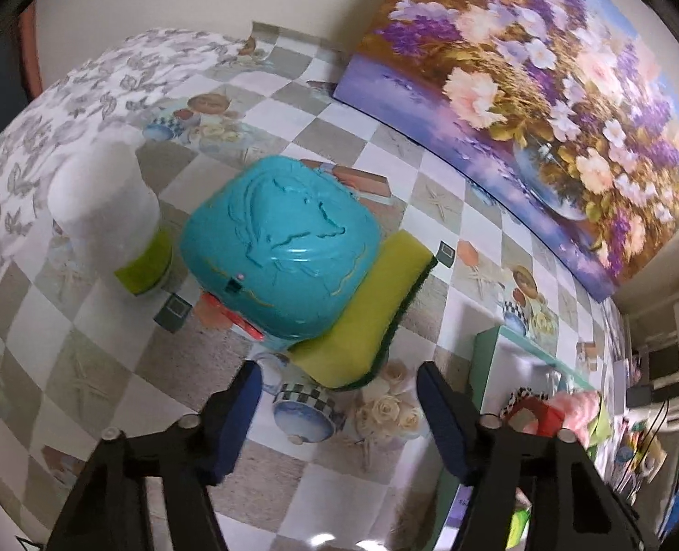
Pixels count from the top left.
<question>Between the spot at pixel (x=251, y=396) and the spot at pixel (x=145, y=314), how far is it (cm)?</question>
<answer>12.8 cm</answer>
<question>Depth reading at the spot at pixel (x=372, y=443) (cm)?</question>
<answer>17.8 cm</answer>
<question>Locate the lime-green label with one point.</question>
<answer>(x=148, y=266)</answer>
